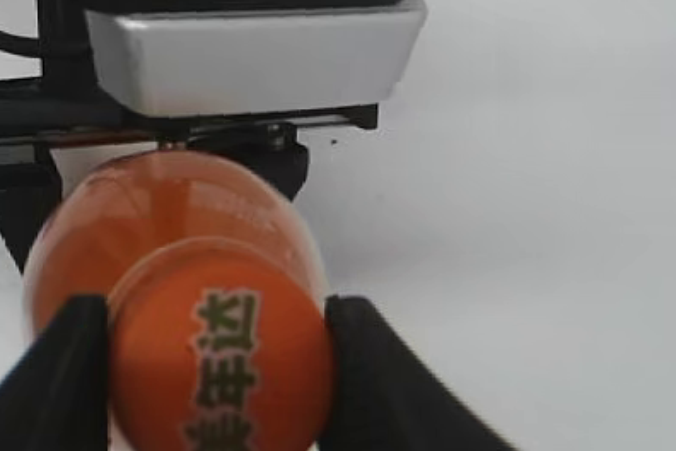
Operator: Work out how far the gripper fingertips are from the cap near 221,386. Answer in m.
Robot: About 0.017 m.
